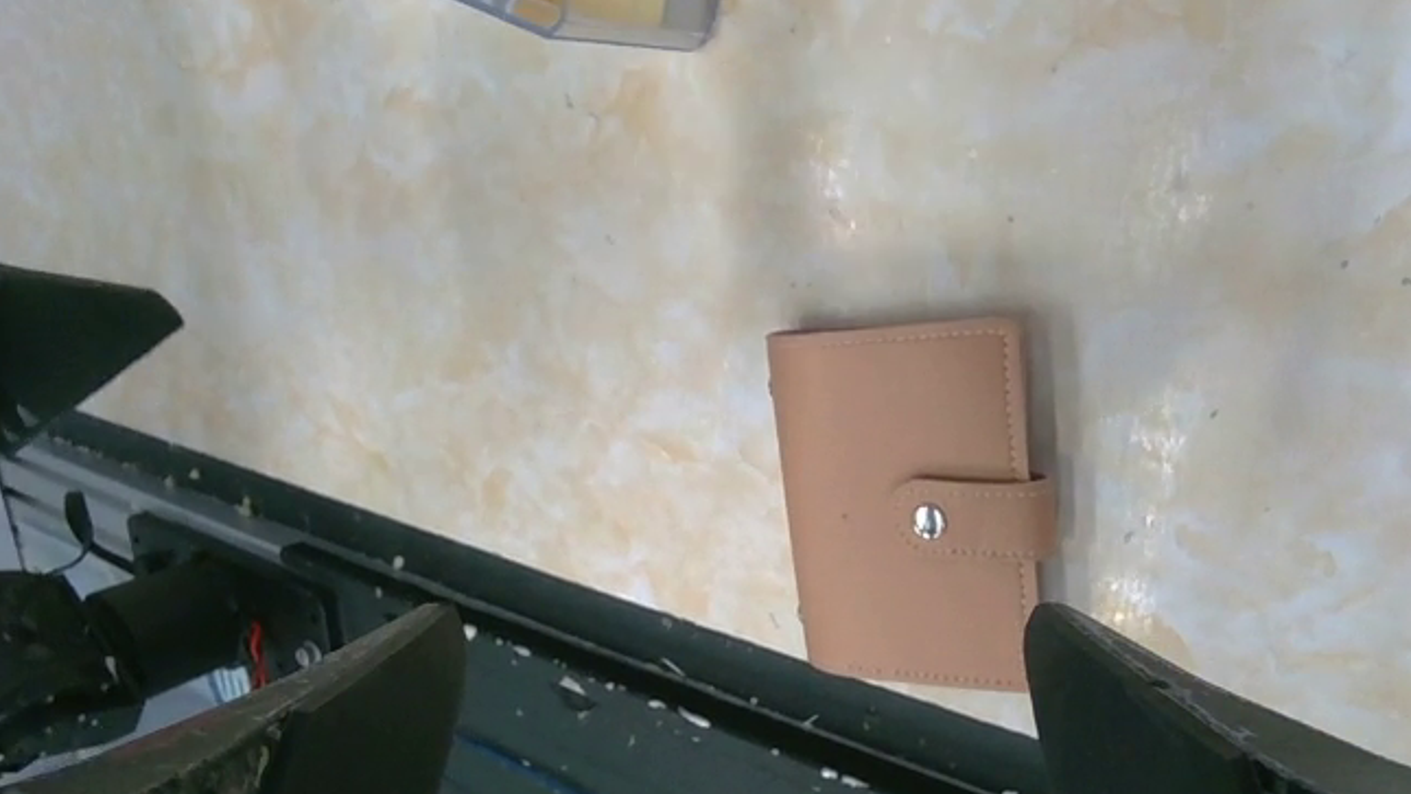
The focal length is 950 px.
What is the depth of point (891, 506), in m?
0.267
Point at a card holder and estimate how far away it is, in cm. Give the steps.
Location: (919, 501)
Edges: (903, 327), (933, 682)
Size in the image = √((933 - 903)² + (682 - 327)²) = 356 px
Physical size ≈ 10.3 cm
Distance = focal length × physical size / size in the image = 950 × 10.3 / 356 = 27.5 cm
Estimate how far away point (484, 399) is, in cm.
37.4
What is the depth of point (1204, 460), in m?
0.235
